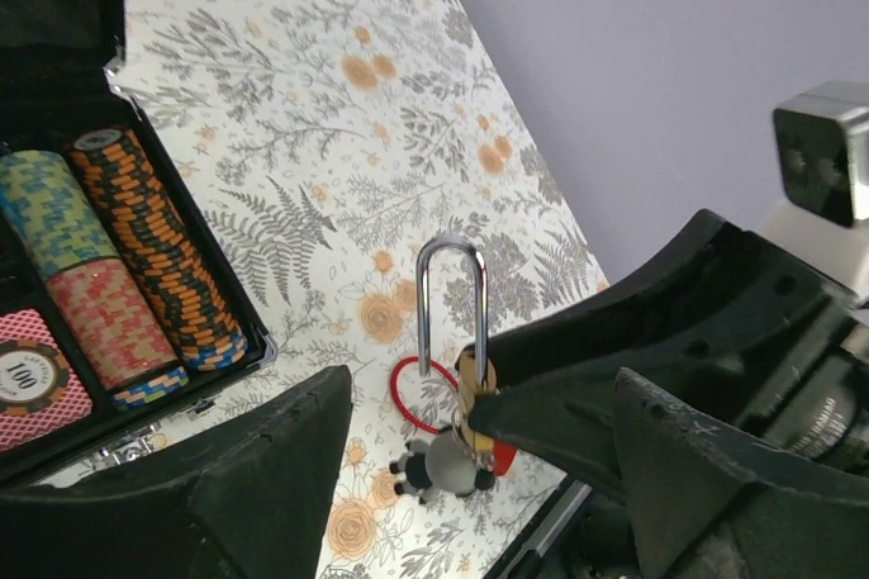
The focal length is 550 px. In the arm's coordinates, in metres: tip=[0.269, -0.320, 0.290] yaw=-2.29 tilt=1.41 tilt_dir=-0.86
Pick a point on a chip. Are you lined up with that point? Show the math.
Chip: at (20, 373)
Where the gripper would land if it went straight down: (178, 496)
Error right in the image ≈ -0.095 m
Error up in the image ≈ 0.049 m
Image right, in the arm's axes = (cos(yaw), sin(yaw)) = (cos(-2.29), sin(-2.29)) = (-0.659, -0.752)
Image up, in the arm's axes = (-sin(yaw), cos(yaw)) = (0.752, -0.659)
Move = error right * image right + error up * image up = -0.095 * (-0.659, -0.752) + 0.049 * (0.752, -0.659) = (0.099, 0.039) m
Target = tip + move = (0.269, -0.320) + (0.099, 0.039) = (0.368, -0.281) m
Distance to move = sqrt(0.099^2 + 0.039^2) = 0.106 m
Lined up (within 0.02 m)? 0.106 >= 0.02, so no
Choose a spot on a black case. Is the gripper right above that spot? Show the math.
Black case: at (32, 50)
Where the gripper would land if it went straight down: (178, 496)
Error right in the image ≈ -0.149 m
Error up in the image ≈ 0.228 m
Image right, in the arm's axes = (cos(yaw), sin(yaw)) = (cos(-2.29), sin(-2.29)) = (-0.659, -0.752)
Image up, in the arm's axes = (-sin(yaw), cos(yaw)) = (0.752, -0.659)
Move = error right * image right + error up * image up = -0.149 * (-0.659, -0.752) + 0.228 * (0.752, -0.659) = (0.270, -0.038) m
Target = tip + move = (0.269, -0.320) + (0.270, -0.038) = (0.539, -0.358) m
Distance to move = sqrt(0.270^2 + (-0.038)^2) = 0.273 m
Lined up (within 0.02 m)? 0.273 >= 0.02, so no
